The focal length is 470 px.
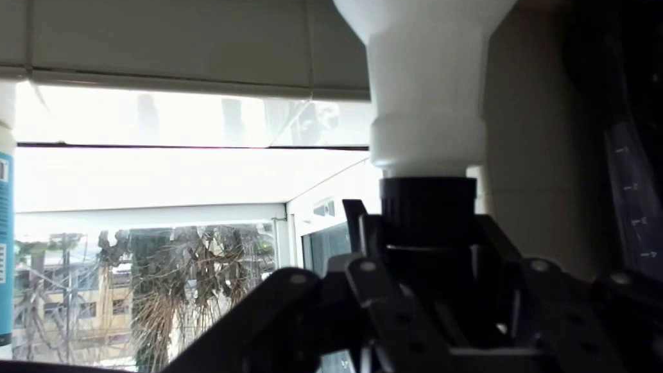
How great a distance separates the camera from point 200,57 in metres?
0.27

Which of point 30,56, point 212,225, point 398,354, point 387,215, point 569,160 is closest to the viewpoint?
point 398,354

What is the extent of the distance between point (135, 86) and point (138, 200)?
0.39 m

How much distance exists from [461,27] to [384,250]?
75 mm

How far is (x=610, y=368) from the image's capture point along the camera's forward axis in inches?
3.12

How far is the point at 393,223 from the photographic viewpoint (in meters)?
0.15

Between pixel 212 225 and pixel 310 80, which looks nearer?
pixel 310 80

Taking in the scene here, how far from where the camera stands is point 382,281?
11.8 cm

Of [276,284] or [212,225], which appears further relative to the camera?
[212,225]

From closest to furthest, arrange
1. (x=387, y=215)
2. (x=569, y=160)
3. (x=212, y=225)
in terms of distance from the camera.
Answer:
(x=387, y=215), (x=569, y=160), (x=212, y=225)

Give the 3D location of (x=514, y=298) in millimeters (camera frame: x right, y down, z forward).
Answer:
(48, 29, 121)

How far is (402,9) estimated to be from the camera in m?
0.15

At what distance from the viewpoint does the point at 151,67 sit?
0.26 meters

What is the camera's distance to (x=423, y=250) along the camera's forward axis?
147 mm

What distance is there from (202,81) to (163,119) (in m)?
0.05

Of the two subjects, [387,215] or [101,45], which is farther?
[101,45]

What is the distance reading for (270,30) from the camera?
0.29m

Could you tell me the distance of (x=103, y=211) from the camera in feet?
2.23

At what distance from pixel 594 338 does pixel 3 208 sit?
0.33m

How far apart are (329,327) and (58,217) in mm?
658

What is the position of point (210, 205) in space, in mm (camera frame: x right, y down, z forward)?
(-184, 28, 715)

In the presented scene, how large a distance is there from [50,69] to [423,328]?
234mm

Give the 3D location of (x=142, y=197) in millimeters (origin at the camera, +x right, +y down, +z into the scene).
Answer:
(-233, 14, 585)
